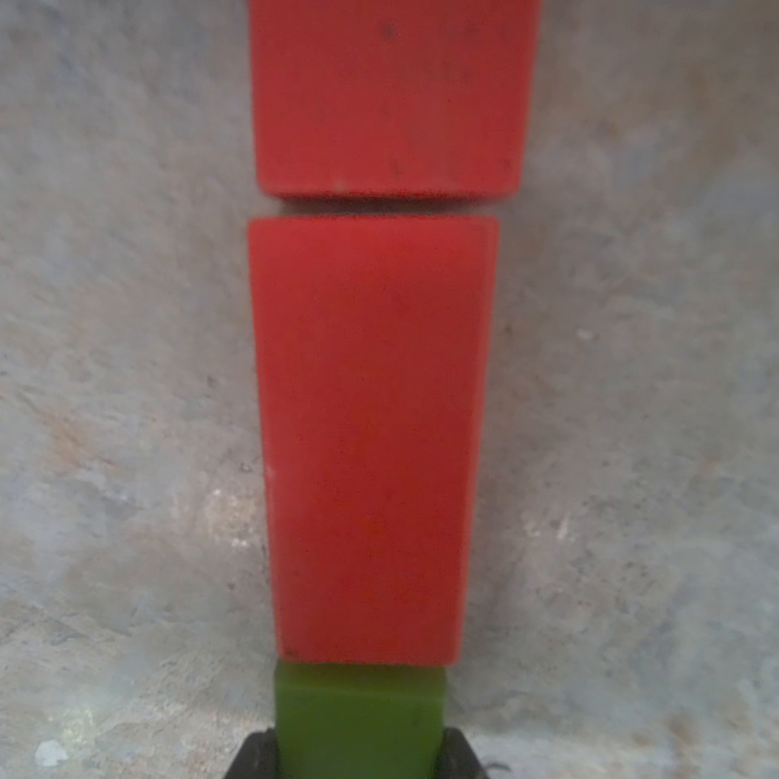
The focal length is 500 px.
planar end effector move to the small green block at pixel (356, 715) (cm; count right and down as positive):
(0.0, -1.3)
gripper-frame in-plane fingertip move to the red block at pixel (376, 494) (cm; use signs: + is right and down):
(0.2, -5.4)
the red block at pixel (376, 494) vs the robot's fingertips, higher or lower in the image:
higher
